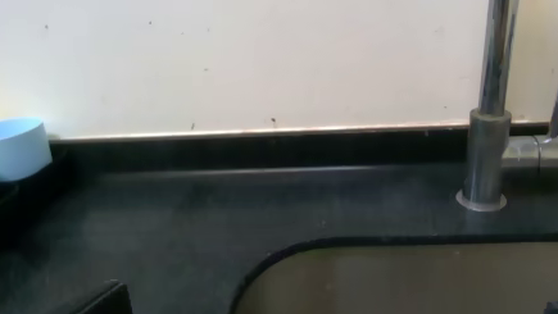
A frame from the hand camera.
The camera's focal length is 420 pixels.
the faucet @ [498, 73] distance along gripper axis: 30.0 cm
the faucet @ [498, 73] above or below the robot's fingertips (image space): above
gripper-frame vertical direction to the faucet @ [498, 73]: down
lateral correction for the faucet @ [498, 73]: 14.1 cm right
